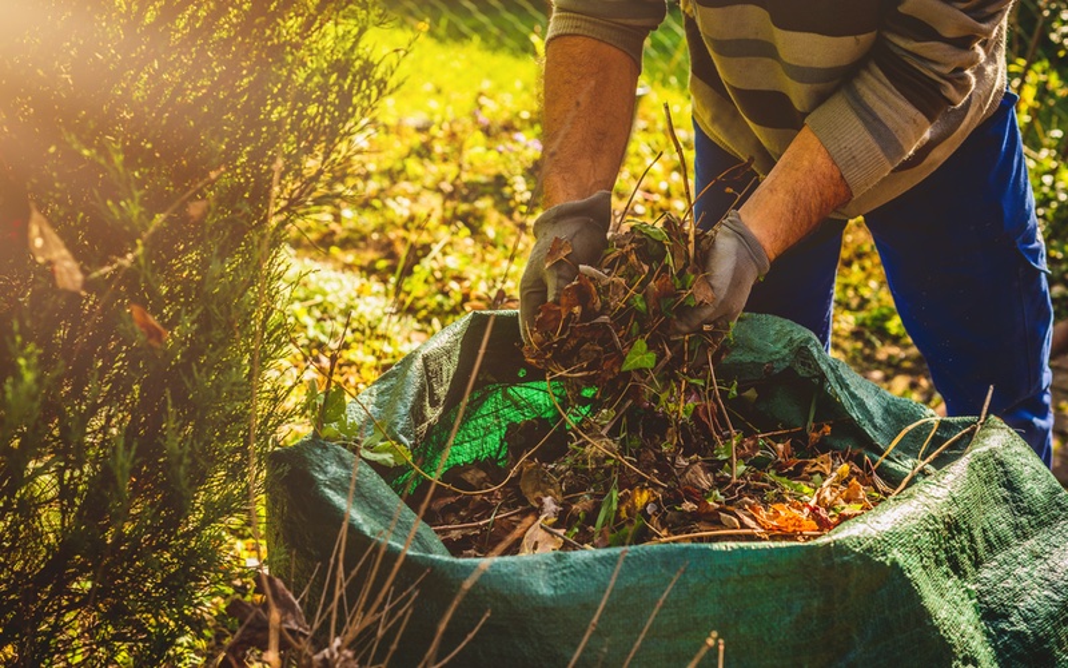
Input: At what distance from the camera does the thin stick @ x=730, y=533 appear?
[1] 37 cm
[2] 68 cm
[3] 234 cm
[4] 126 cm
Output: 4
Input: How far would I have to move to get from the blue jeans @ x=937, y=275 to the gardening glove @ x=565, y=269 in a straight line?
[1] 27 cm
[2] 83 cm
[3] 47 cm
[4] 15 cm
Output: 3
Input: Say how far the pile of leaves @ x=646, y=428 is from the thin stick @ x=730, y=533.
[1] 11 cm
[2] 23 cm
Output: 2
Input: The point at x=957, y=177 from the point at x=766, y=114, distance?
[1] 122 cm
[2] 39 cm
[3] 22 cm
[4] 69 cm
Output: 3
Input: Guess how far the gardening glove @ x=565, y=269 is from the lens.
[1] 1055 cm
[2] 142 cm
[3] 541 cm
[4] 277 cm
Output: 2
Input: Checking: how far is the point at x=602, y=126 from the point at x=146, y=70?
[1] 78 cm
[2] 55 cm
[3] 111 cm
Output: 2
